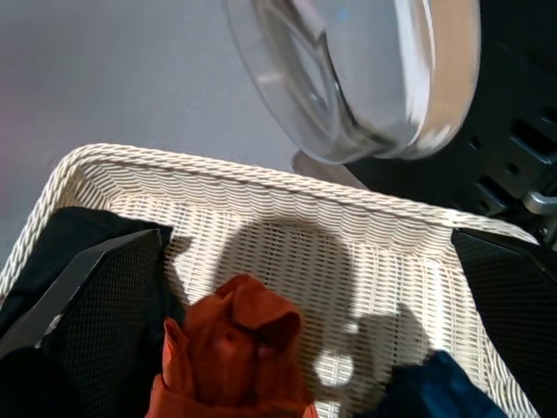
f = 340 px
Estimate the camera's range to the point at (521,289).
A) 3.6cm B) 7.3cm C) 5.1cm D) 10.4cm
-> B
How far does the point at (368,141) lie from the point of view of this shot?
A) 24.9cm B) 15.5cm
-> A
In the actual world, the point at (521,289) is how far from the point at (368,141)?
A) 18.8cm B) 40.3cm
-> A
